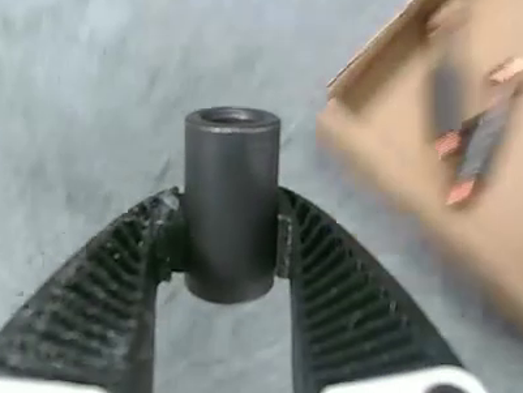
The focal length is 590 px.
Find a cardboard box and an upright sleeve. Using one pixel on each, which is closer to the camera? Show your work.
Cardboard box: at (418, 161), depth ≈ 29.2 cm
Upright sleeve: at (231, 195), depth ≈ 12.0 cm
Comparison: 12.0 < 29.2
Closer: upright sleeve
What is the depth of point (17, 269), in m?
0.271
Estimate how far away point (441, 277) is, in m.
0.283
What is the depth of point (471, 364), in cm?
27.5
